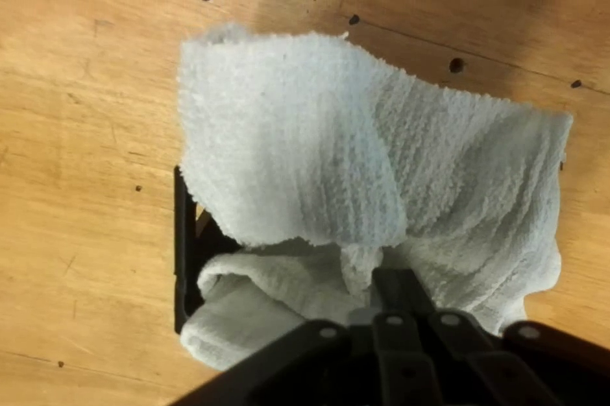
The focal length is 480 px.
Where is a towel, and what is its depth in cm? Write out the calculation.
Position in the image: (360, 169)
Opposite edges: (192, 196), (558, 192)
Span in the image = √((558 − 192)² + (196 − 192)²) = 366 px
True span ≈ 13.5 cm
Distance from the camera = focal length × true span / span in the image = 480 × 13.5 / 366 = 17.7 cm
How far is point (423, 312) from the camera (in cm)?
13.6
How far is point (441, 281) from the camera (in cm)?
18.7
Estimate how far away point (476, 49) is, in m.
0.294
